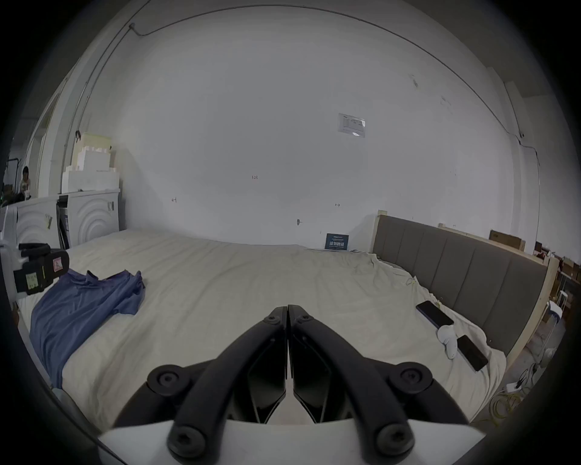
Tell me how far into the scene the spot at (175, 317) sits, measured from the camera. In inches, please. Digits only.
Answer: 14.2
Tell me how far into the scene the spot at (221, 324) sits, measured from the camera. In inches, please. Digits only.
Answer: 15.4
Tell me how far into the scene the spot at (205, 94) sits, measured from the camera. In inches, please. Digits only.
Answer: 38.1
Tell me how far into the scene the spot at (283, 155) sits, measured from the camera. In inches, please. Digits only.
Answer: 44.1
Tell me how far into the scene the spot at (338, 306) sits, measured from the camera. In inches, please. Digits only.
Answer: 21.0
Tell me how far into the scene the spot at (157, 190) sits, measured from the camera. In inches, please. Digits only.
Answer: 43.4
